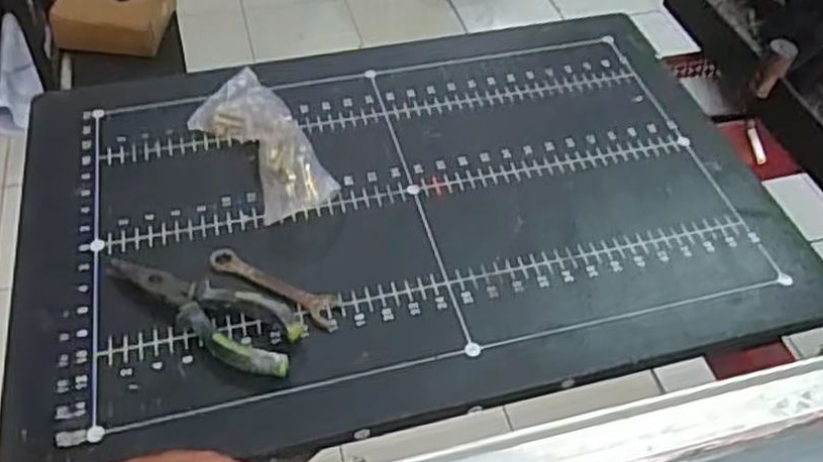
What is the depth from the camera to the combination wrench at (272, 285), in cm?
57.5
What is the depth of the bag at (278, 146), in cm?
66.8
